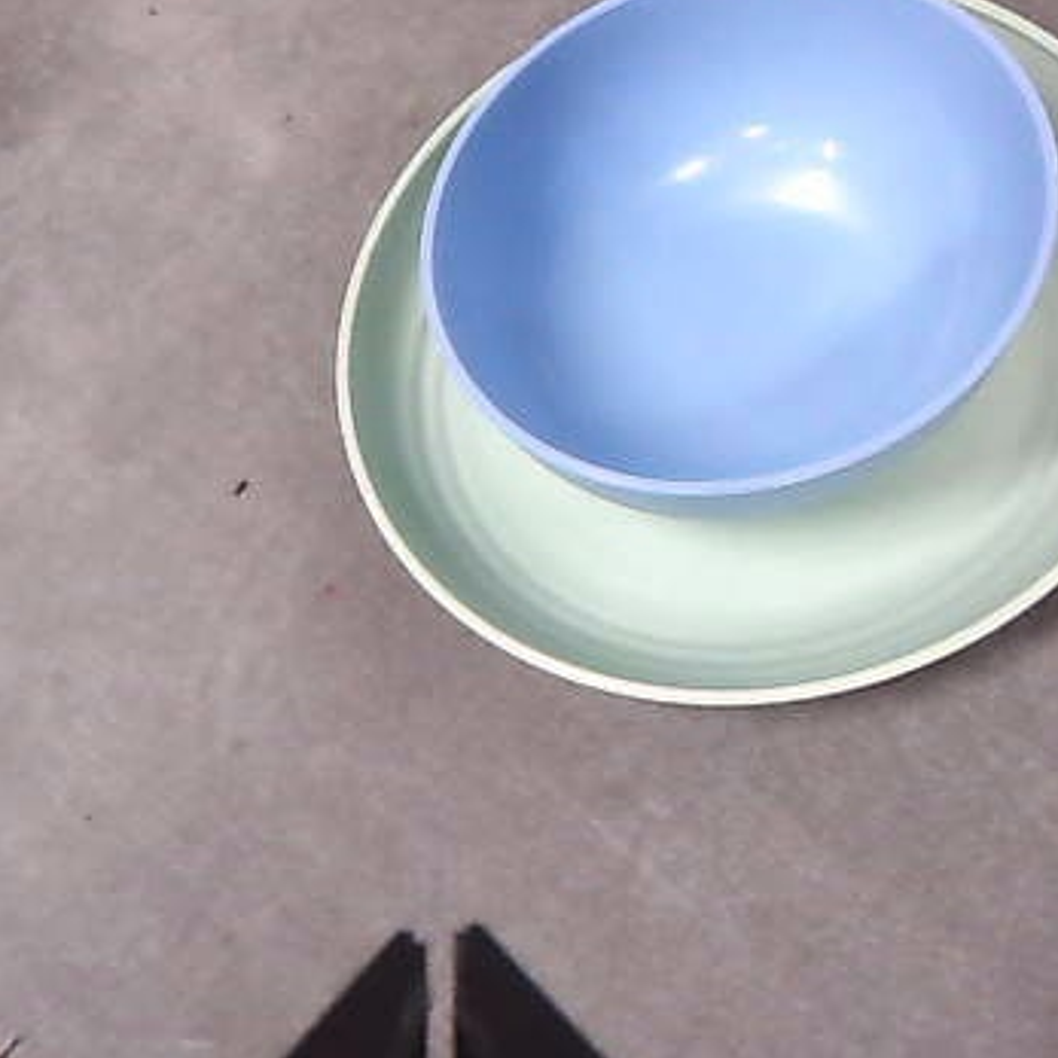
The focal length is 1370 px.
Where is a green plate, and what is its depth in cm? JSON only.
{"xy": [846, 586], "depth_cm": 31.9}
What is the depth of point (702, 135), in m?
0.35
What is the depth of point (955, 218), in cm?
31.7
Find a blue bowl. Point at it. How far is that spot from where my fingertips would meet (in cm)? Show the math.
Where the fingertips would meet: at (443, 975), depth: about 12.3 cm
Blue bowl: at (745, 224), depth: about 35.3 cm
Ahead = object depth - fingertip depth = 35.3 - 12.3 = 23.0 cm
Right of the fingertips: about 7.9 cm
Down from the fingertips: about -13.8 cm
Straight-line distance = sqrt(ahead^2 + right^2 + down^2) = sqrt(23.0^2 + 7.9^2 + (-13.8)^2) = 28.0 cm
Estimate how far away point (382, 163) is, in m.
0.41
